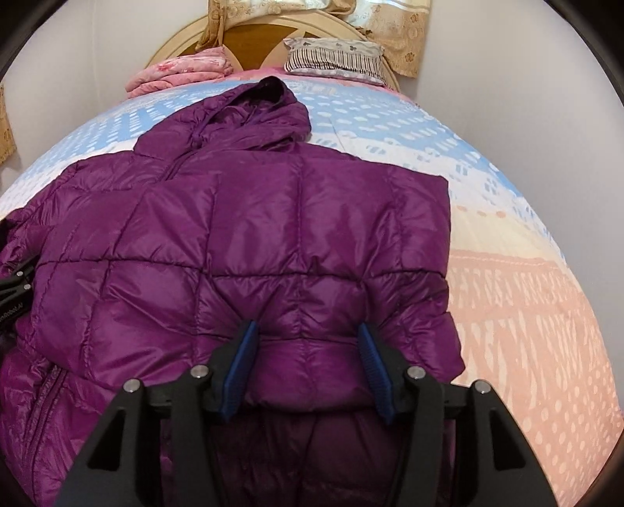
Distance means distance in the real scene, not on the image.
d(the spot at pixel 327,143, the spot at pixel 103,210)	267mm
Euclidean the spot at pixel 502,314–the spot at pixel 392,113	551mm
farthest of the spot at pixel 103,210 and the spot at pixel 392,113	The spot at pixel 392,113
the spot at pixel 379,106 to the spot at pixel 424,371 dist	660mm
